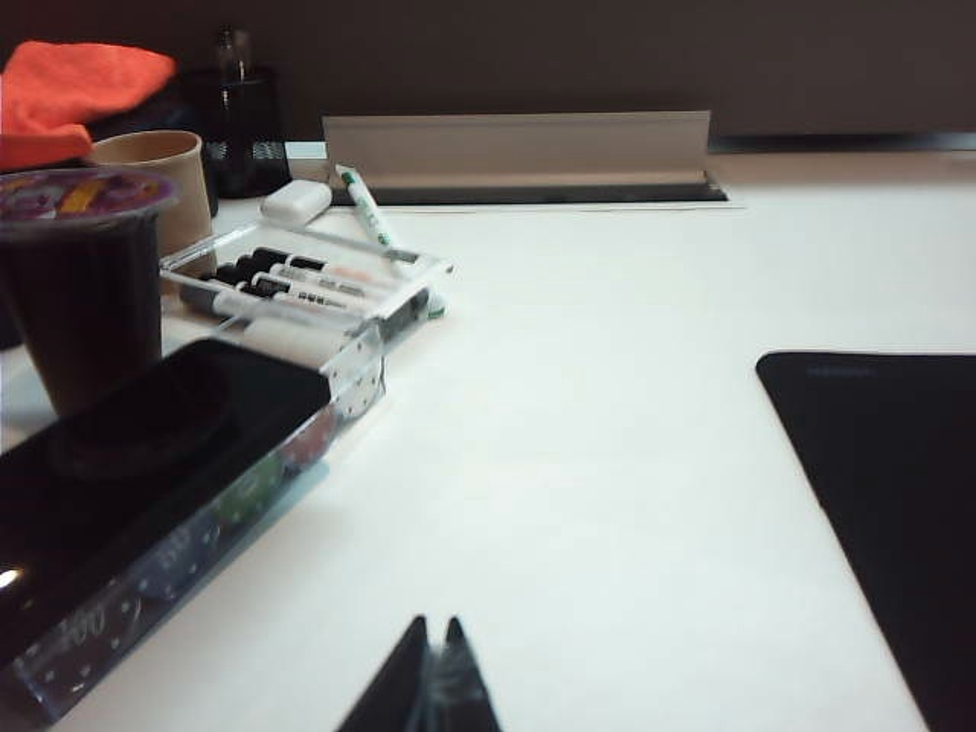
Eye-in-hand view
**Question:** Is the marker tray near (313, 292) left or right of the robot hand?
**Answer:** Left.

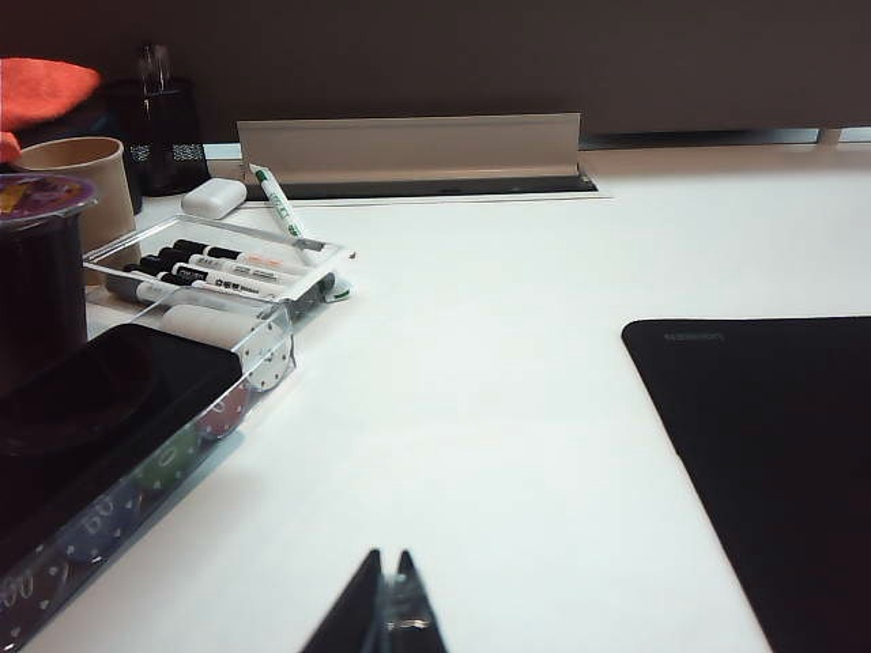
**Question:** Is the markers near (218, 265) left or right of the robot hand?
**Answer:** Left.

